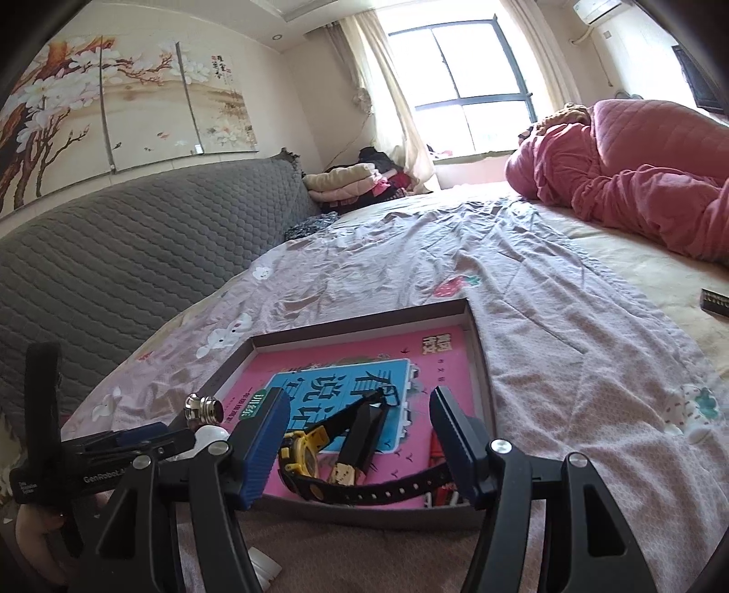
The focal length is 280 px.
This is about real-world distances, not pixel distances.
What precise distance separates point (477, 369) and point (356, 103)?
295.6 cm

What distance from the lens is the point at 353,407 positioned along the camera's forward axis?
0.207 meters

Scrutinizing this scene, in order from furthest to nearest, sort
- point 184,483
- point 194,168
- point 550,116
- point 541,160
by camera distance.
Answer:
point 194,168 > point 550,116 > point 541,160 > point 184,483

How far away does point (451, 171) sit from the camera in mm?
2423

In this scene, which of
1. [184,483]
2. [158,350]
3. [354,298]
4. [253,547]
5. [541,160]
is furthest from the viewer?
[541,160]

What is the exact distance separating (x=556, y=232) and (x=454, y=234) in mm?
243

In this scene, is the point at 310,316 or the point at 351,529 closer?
the point at 351,529

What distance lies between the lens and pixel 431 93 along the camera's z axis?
2510mm

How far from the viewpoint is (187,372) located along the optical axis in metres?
0.399

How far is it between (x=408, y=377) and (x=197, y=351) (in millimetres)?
417

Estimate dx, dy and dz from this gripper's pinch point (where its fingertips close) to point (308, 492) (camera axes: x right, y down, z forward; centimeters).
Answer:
(-3.3, 6.7, 1.4)

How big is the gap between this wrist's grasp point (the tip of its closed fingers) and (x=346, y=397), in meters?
0.131

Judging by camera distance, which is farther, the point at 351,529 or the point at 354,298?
the point at 354,298

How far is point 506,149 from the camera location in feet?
7.112

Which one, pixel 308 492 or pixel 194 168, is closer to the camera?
pixel 308 492

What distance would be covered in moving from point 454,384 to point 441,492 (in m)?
0.107

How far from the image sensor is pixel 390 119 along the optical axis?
2.173m

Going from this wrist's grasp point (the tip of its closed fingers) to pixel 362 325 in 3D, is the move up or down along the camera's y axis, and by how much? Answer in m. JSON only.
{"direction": "up", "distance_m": 0.030}

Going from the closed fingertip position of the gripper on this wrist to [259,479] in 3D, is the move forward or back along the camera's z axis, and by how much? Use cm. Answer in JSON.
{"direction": "back", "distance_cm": 5.5}

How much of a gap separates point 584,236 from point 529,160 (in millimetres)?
473

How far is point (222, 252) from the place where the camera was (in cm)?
105.0

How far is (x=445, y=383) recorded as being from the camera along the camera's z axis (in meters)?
0.229

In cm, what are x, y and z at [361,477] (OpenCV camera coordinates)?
(0.0, 9.9, 15.6)

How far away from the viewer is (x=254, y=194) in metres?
1.310

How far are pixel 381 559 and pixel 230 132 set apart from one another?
6.845 feet

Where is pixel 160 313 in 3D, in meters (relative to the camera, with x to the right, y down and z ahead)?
(-0.659, -0.020, 0.744)

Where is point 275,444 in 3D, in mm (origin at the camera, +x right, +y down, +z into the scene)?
(-33, 47, 95)
